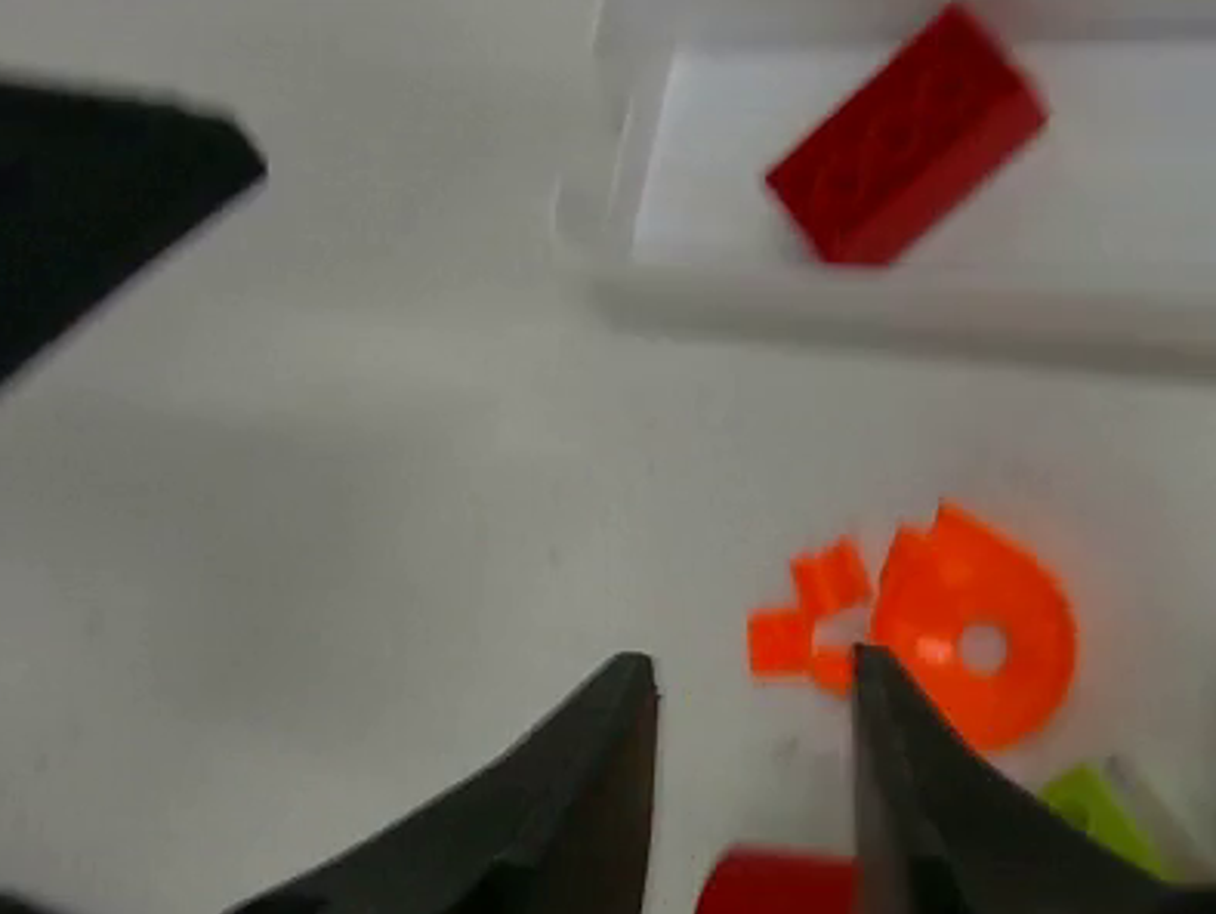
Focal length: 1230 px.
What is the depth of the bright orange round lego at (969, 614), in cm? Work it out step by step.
Actual size ≈ 5.2 cm
Opposite edges: (896, 538), (1056, 705)
Apparent size = √((1056 - 896)² + (705 - 538)²) = 231 px
Distance = focal length × actual size / apparent size = 1230 × 5.2 / 231 = 27.7 cm
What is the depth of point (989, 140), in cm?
28.4
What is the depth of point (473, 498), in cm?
34.8
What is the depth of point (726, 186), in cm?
32.9
